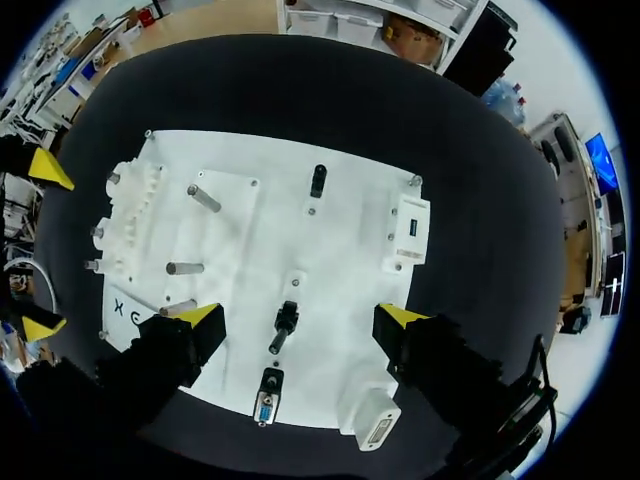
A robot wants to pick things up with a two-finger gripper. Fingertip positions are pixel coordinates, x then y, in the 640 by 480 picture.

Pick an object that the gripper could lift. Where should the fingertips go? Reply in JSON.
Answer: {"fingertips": [[261, 315], [310, 331]]}

